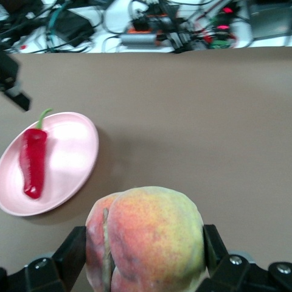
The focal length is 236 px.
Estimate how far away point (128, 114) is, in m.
0.45
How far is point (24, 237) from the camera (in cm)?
36.3
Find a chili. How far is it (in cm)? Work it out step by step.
Pixel: (33, 162)
Edge pixels: (20, 152), (45, 154)
Apparent size = √((45 - 20)² + (154 - 152)²) = 25 px
Physical size ≈ 4.2 cm
Depth = focal length × physical size / apparent size = 236 × 4.2 / 25 = 39.6 cm
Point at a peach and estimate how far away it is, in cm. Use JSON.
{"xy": [147, 224], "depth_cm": 12.3}
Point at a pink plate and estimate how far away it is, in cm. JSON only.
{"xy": [67, 151], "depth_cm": 42.5}
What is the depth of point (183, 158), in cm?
36.6
